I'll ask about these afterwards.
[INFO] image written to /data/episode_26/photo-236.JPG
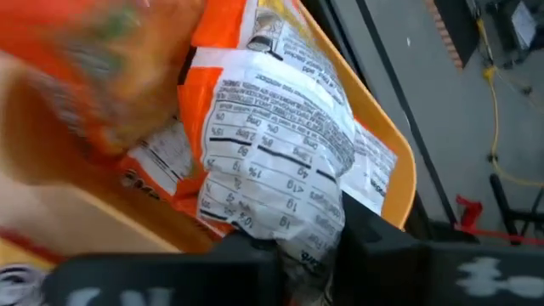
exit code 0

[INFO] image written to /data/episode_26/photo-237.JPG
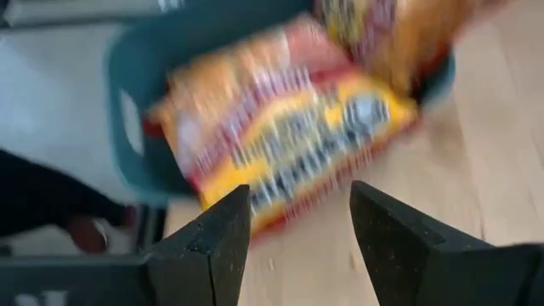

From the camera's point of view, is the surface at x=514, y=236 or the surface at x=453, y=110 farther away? The surface at x=453, y=110 lies farther out.
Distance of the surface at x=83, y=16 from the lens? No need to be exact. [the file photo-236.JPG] Roughly 7 cm.
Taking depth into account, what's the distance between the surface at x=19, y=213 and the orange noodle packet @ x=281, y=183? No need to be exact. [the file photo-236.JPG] 16 cm or so.
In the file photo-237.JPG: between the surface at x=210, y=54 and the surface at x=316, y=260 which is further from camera It's the surface at x=210, y=54.
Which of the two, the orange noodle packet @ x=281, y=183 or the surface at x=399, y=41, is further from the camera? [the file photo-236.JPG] The surface at x=399, y=41 is farther.
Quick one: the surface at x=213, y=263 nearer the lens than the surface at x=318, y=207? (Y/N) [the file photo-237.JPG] Y
